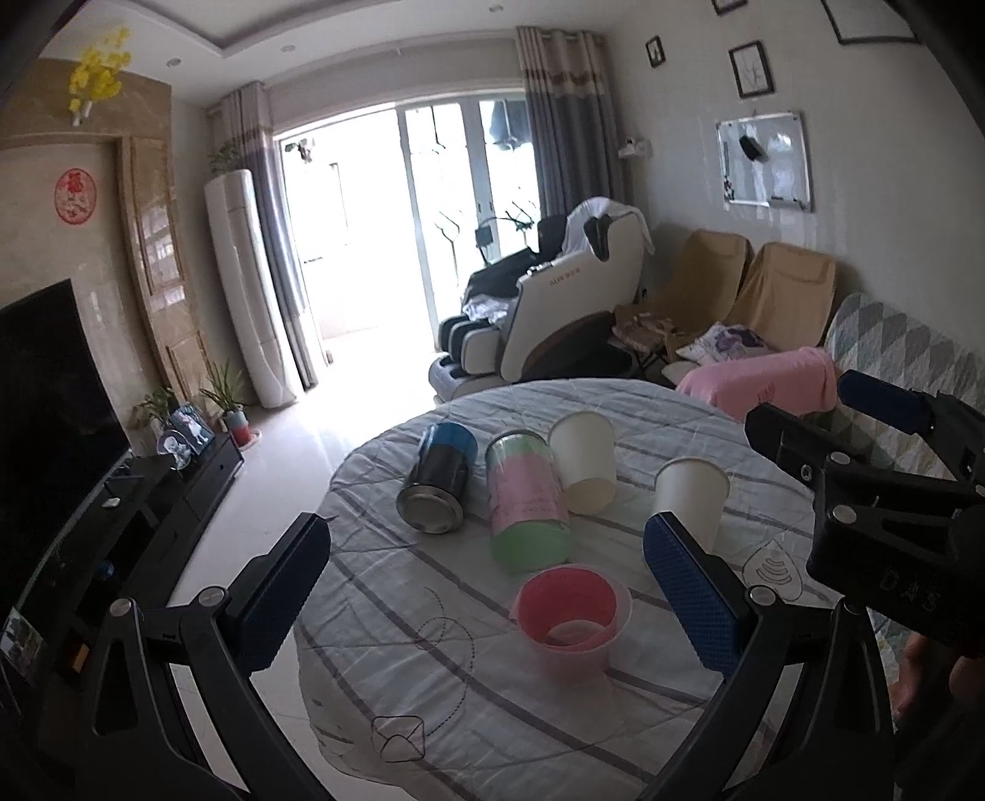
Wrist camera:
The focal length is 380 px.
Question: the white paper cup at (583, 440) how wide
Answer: approx. 2.3 in

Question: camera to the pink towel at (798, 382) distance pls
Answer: approx. 32.3 in

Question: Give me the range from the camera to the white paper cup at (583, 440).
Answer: approx. 14.0 in

